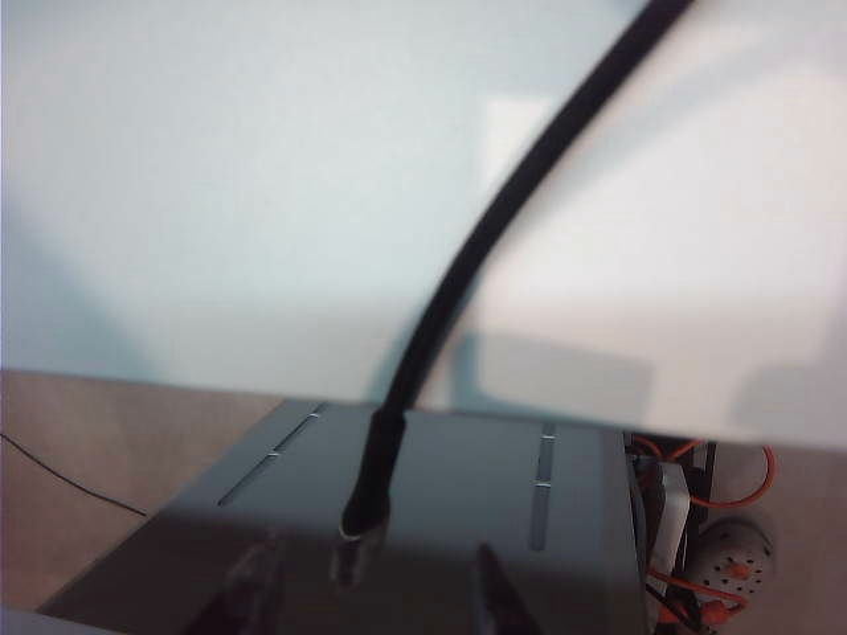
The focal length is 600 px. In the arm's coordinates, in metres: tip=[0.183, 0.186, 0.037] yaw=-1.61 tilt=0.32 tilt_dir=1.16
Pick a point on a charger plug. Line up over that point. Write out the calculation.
Charger plug: pixel (352, 540)
Where the gripper would land: (393, 514)
Error right in the picture: about -0.007 m
Error up in the picture: about -0.006 m
Picture right, in the arm's axes = (cos(yaw), sin(yaw)) = (cos(-1.61), sin(-1.61)) = (-0.039, -0.999)
Picture up, in the arm's axes = (-sin(yaw), cos(yaw)) = (0.999, -0.039)
Move = error right * picture right + error up * picture up = -0.007 * (-0.039, -0.999) + (-0.006) * (0.999, -0.039) = (-0.006, 0.007) m
New position = tip + move = (0.183, 0.186) + (-0.006, 0.007) = (0.177, 0.193) m
Distance to move = sqrt((-0.006)^2 + 0.007^2) = 0.009 m
Already lined up (within 0.02 m)? 0.009 < 0.02, so yes
